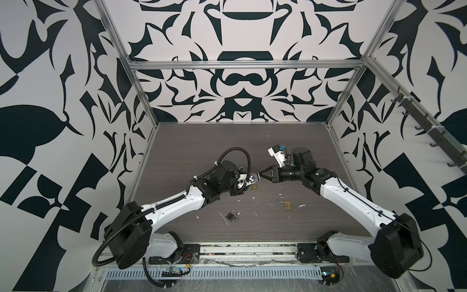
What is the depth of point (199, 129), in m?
1.25
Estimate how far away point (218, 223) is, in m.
0.84
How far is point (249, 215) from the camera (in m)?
0.86
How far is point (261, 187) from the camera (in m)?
0.95
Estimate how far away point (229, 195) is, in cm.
91.8
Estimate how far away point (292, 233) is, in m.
0.82
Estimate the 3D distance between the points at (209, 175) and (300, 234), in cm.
51.0
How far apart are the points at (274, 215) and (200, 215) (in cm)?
34.8
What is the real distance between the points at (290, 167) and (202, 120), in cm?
77.3
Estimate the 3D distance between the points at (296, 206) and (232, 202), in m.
0.30
